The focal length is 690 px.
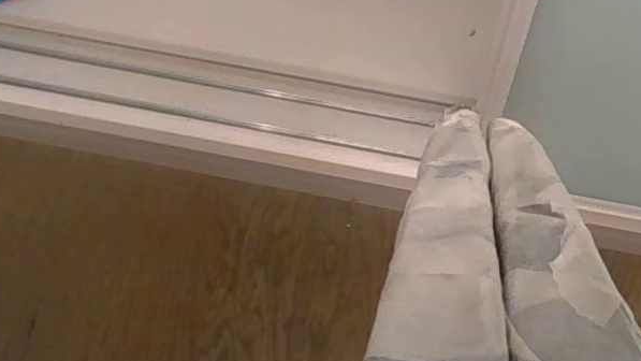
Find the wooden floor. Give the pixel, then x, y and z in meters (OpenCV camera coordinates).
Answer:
[104, 301], at (-0.209, 0.118, 0.715)

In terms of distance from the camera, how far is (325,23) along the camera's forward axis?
2.434 ft

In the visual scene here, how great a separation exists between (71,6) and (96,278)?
0.943 feet

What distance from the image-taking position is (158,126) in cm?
71.7

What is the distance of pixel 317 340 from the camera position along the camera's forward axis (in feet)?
2.244

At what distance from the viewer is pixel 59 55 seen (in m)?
0.754

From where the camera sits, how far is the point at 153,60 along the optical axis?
74.3 cm

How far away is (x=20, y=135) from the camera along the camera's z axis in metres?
0.789

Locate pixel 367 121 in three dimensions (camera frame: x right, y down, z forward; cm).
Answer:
(4.9, -6.0, 70.2)

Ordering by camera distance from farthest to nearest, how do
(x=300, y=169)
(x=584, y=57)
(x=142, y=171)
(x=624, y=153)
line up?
(x=142, y=171) > (x=300, y=169) > (x=624, y=153) > (x=584, y=57)

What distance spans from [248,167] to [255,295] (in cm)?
13.3

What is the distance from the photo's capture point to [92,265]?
731mm

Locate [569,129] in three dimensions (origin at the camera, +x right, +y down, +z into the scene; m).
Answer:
(0.199, -0.041, 0.531)

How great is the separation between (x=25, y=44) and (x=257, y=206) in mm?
292

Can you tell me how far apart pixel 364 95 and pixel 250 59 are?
12.4cm

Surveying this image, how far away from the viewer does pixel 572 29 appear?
0.429 metres

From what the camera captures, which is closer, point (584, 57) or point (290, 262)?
point (584, 57)

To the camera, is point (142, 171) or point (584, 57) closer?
point (584, 57)
